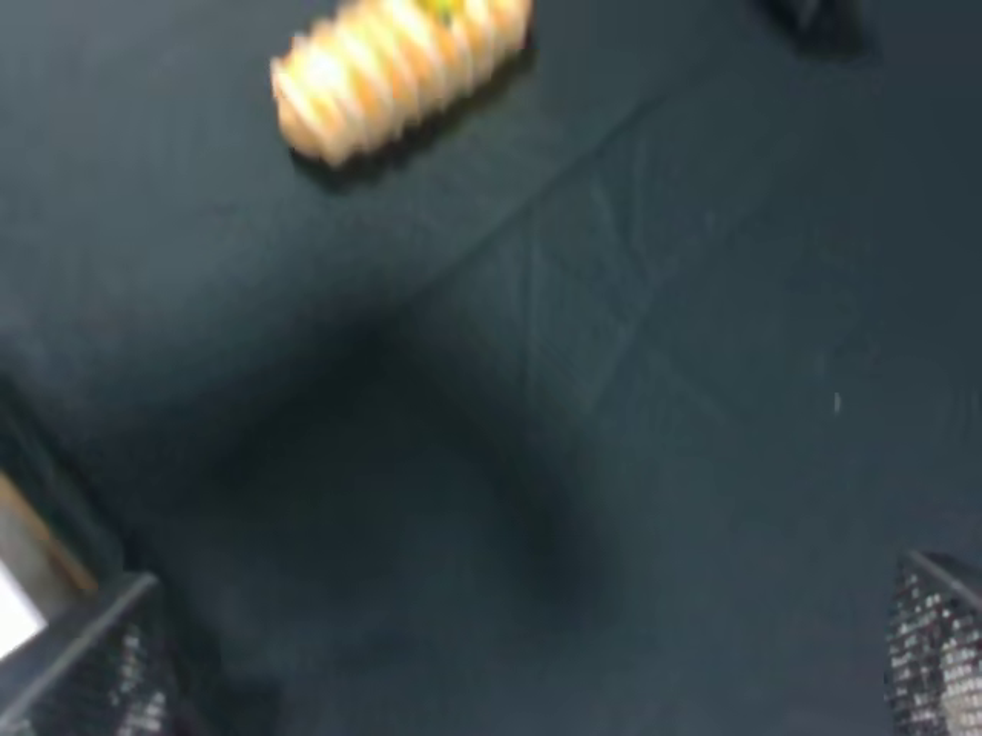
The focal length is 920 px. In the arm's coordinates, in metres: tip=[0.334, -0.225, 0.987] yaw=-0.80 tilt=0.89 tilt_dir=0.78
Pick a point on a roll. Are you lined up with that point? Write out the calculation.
Roll: pixel (401, 68)
Where the gripper would land if it went straight down: below the image
Error right in the image ≈ -0.048 m
Error up in the image ≈ 0.318 m
Image right, in the arm's axes = (cos(yaw), sin(yaw)) = (cos(-0.80), sin(-0.80)) = (0.697, -0.717)
Image up, in the arm's axes = (-sin(yaw), cos(yaw)) = (0.717, 0.697)
Move = error right × image right + error up × image up = -0.048 × (0.697, -0.717) + 0.318 × (0.717, 0.697) = (0.195, 0.256) m
New position = tip + move = (0.334, -0.225) + (0.195, 0.256) = (0.529, 0.031) m
Length of the move = √(0.195² + 0.256²) = 0.322 m
Lined up (within 0.02 m)? 0.322 ≥ 0.02, so no
